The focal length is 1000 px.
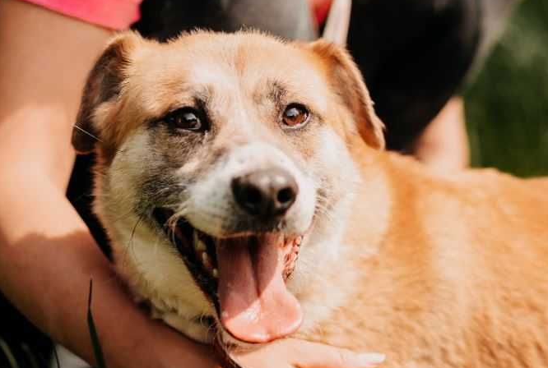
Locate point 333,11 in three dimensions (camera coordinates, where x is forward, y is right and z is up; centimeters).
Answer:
(281, 17, 48)

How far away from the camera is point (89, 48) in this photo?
97.6 inches

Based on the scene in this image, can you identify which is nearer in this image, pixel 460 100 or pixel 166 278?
pixel 166 278

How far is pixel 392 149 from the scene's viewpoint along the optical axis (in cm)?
346

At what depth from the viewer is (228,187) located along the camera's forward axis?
204cm

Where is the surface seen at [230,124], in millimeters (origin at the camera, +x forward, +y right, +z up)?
(2258, -97, 134)

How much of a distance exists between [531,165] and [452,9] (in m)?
0.91

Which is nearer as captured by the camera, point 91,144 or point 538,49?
point 91,144

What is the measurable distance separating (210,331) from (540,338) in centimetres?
79

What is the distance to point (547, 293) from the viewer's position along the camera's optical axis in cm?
244

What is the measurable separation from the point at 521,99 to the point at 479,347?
86.3 inches

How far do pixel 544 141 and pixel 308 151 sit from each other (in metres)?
1.90

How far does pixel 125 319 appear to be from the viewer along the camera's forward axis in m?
2.32

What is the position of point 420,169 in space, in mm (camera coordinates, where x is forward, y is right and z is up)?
(2677, 388, 38)

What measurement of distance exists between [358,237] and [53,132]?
0.78m

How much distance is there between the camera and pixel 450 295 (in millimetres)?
2412

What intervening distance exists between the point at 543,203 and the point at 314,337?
2.40ft

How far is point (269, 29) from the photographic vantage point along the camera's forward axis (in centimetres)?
267

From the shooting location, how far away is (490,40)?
3.61m

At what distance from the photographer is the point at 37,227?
7.70 ft
